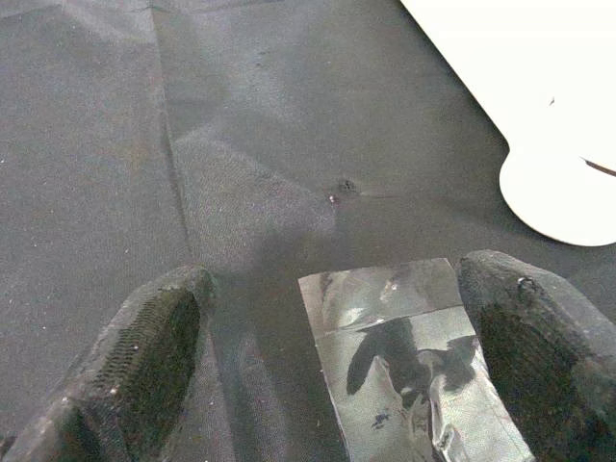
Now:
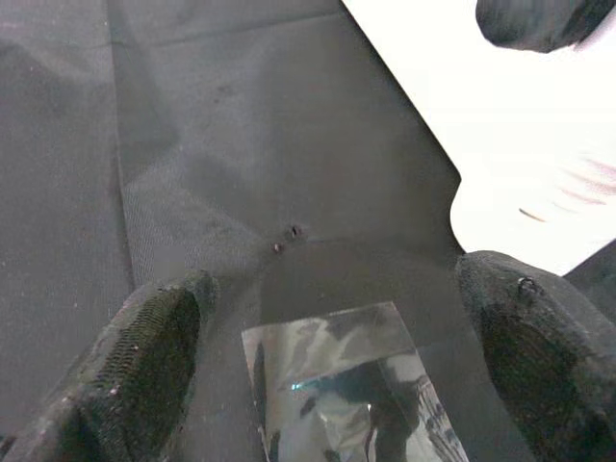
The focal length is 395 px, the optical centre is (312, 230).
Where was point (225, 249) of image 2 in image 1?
[282, 199]
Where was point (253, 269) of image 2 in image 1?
[310, 218]
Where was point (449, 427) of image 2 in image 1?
hidden
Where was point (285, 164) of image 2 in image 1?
[336, 121]
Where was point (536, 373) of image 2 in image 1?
on the gripper
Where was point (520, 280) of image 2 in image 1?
on the gripper
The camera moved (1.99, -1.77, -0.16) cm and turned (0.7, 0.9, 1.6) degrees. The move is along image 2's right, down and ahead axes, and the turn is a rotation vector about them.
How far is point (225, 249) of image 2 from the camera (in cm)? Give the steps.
Same point in image 1: (282, 199)
Lens distortion: small
Without the rotation = (282, 199) rotated by (-0.7, -0.9, -1.6) degrees = (275, 205)
Disparity in x = 275 - 225 = 50 px
Pixels from centre = 275 - 312 = -37 px
Depth = (focal length * move right - pixels from centre * move ahead) / disparity = (395 * 1.99 - (-37) * (-0.16)) / 50 = (786.05 - 5.92) / 50 = 780.13 / 50 = 15.6 cm
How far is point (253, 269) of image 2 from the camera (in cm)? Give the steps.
Same point in image 1: (310, 218)
Lens distortion: small
Without the rotation = (310, 218) rotated by (-0.7, -0.9, -1.6) degrees = (304, 223)
Disparity in x = 304 - 253 = 51 px
Pixels from centre = 304 - 312 = -8 px
Depth = (focal length * move right - pixels from centre * move ahead) / disparity = (395 * 1.99 - (-8) * (-0.16)) / 51 = (786.05 - 1.28) / 51 = 784.77 / 51 = 15.4 cm
